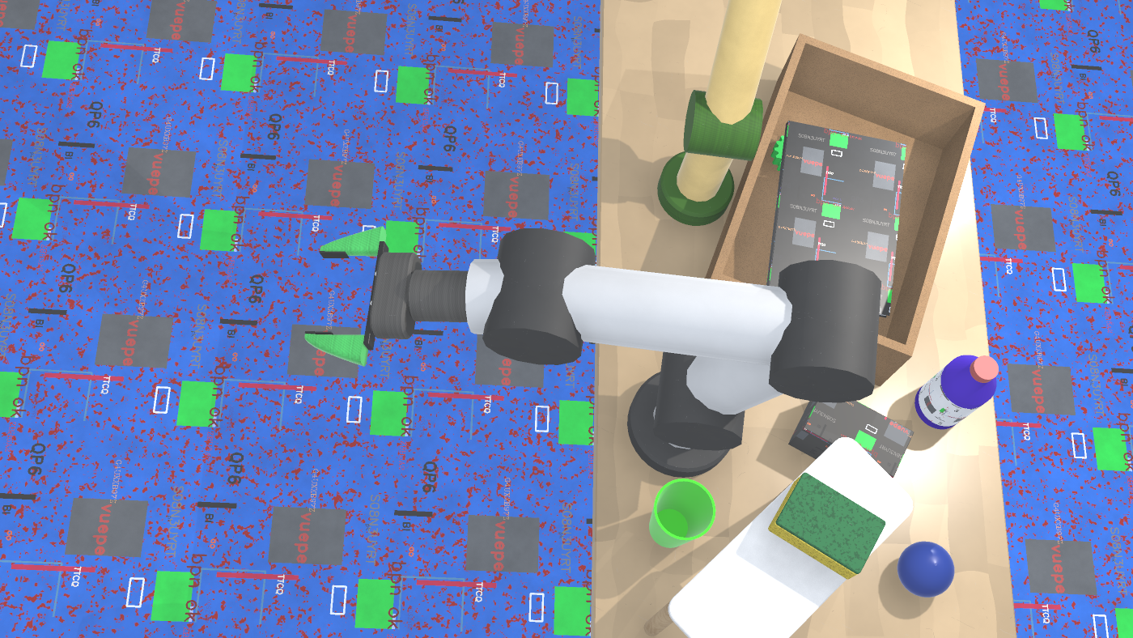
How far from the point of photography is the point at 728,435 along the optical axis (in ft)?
4.850

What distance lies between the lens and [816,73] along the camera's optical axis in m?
1.783

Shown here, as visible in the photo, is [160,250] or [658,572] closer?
[658,572]

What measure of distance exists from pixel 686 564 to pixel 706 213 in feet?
1.499

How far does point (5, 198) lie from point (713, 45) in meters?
1.422

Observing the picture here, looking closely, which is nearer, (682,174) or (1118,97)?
(682,174)

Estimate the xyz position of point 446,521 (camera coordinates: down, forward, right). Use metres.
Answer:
(0.362, 2.354, -0.215)

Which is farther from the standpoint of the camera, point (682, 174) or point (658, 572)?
point (682, 174)

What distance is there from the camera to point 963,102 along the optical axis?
1.725 m

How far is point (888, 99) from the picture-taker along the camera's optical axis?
1.776 m

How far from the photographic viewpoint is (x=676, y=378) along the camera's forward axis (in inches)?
58.44

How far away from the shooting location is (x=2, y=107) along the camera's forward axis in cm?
255.1

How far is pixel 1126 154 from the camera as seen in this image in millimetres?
2772

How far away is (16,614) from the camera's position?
7.300 ft

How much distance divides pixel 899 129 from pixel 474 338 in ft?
3.146

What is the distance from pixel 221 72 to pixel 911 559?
171.2cm

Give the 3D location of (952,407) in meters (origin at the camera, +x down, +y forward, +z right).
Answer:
(0.109, 1.614, 0.473)
